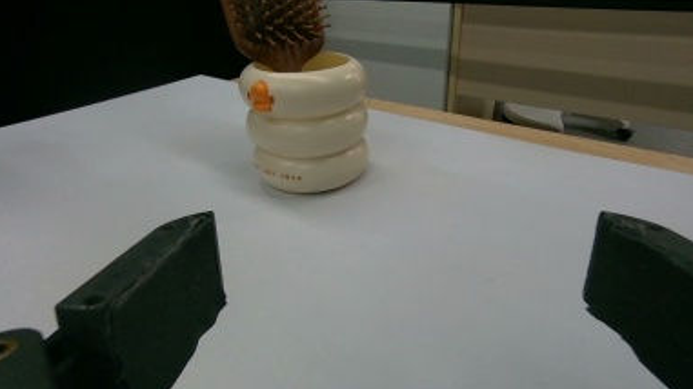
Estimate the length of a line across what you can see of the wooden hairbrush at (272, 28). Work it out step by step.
Physical span ≈ 7.3 cm
Endpoints: (230, 28), (322, 28)
Apparent span = 322 - 230 = 92 px
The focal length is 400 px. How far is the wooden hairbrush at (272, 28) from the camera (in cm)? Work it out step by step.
Distance = focal length × physical span / apparent span = 400 × 7.3 / 92 = 31.7 cm
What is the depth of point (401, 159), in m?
0.387
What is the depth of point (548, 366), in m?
0.189
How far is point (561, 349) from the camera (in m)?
0.196
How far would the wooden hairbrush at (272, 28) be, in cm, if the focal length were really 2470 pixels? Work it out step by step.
Distance = focal length × physical span / apparent span = 2470 × 7.3 / 92 = 196.0 cm
